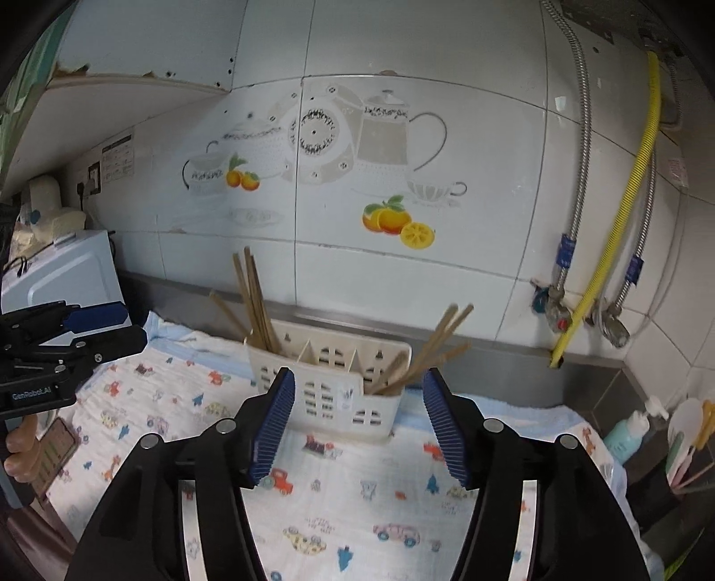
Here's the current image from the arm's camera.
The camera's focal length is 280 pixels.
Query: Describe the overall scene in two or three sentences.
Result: A pale plastic basket with compartments holds bundles of thin wooden sticks on a counter covered by a white cloth with colorful cartoon prints. Behind it is a white tiled wall decorated with crockery and fruit, with hoses hanging at the right. Black gripper jaws reach in from the bottom, and a hand and part of another black device are visible at the left.
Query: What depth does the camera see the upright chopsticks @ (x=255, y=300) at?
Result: About 33.0 centimetres
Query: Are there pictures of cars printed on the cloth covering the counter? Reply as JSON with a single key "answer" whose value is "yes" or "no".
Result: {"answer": "yes"}
